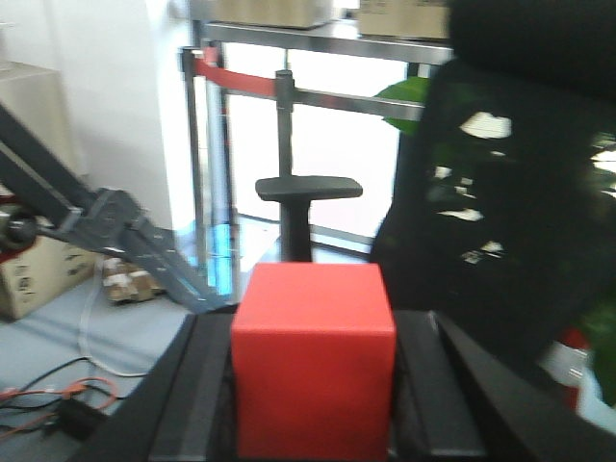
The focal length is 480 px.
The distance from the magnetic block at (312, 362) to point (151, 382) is 0.029 meters.
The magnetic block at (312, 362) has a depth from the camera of 0.088 meters.
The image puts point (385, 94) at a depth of 1.265 meters.
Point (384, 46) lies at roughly 1.189 meters from the camera.
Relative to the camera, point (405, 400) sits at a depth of 0.083 meters.
